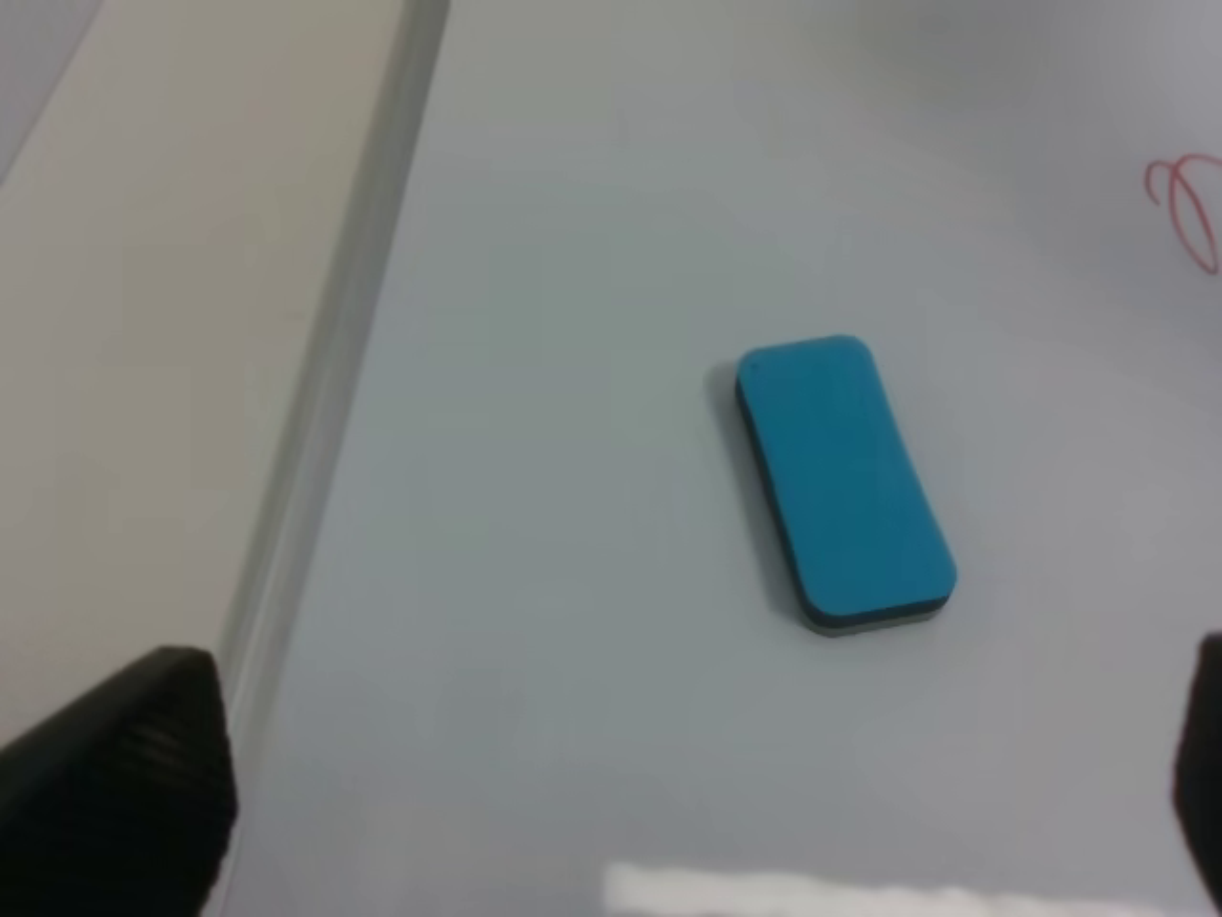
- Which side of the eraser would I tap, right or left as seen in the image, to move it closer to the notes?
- left
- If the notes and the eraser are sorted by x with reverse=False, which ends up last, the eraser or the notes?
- the notes
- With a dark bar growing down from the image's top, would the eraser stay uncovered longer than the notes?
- yes
